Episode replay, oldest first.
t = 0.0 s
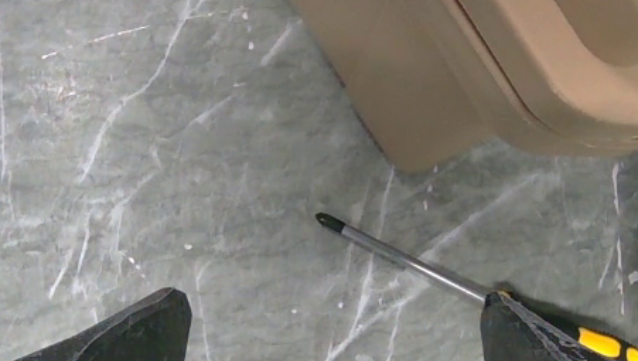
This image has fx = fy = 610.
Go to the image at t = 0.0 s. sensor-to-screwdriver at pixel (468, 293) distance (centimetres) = 30.4
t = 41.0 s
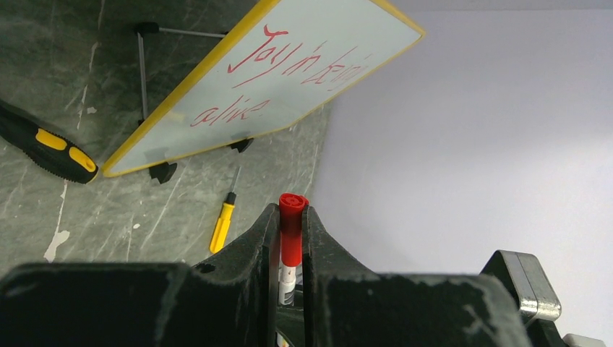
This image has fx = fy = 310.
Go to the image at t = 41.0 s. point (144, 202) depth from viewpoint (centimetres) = 37.4
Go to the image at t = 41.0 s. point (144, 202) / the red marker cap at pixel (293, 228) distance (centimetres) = 30.6
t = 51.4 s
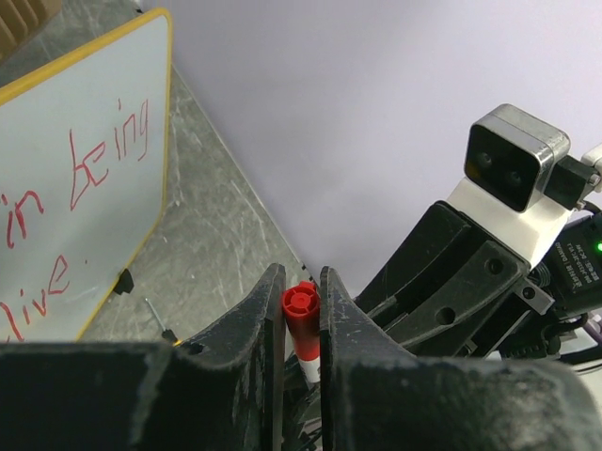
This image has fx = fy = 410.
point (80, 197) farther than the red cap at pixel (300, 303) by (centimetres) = 22.6
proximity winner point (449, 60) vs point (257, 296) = point (257, 296)
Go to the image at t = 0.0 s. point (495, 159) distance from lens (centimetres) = 32.2
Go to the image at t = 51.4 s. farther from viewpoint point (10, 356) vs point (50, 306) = point (50, 306)
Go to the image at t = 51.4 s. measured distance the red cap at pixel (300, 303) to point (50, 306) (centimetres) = 31.7
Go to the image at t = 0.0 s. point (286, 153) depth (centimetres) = 30.8
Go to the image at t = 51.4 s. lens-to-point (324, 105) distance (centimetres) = 76.0
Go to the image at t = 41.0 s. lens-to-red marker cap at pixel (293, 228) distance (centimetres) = 13.3
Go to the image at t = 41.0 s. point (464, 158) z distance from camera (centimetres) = 74.1
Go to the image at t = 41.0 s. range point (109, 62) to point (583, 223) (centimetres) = 86.7
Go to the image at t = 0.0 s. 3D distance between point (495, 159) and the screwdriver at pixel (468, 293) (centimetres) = 7.3
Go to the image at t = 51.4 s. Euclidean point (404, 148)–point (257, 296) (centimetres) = 67.7
